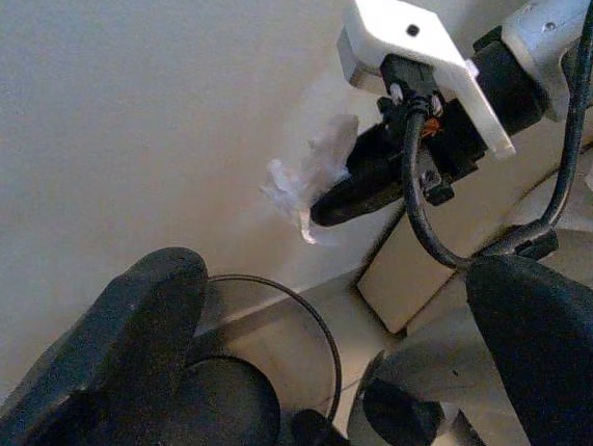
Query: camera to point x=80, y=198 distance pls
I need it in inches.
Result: 14.7
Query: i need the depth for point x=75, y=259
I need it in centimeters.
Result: 42.6
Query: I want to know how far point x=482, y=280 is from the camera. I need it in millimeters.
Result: 99
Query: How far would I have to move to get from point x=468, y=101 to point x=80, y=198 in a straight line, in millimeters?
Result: 327
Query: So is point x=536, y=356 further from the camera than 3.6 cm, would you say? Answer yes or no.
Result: Yes.
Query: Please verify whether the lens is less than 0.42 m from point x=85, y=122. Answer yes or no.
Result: Yes.
